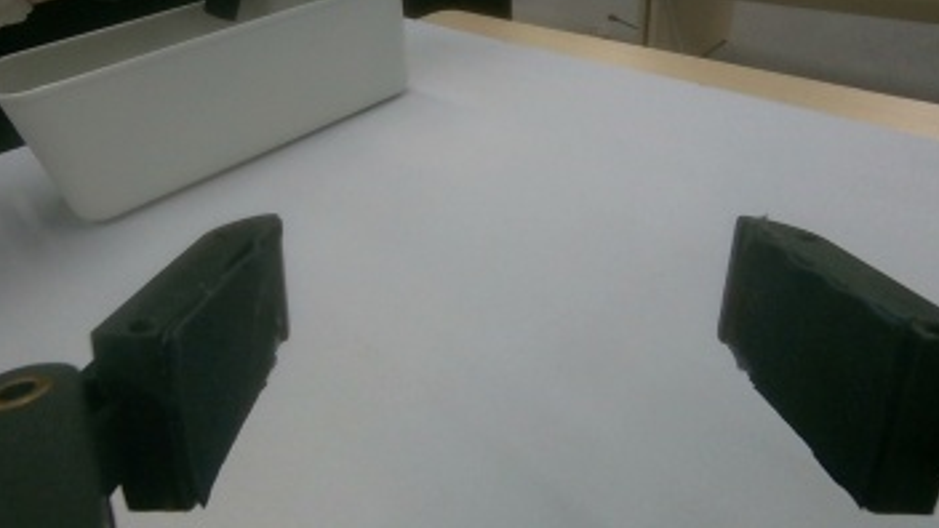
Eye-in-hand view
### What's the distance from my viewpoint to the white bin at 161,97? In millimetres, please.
It's 358 millimetres away.

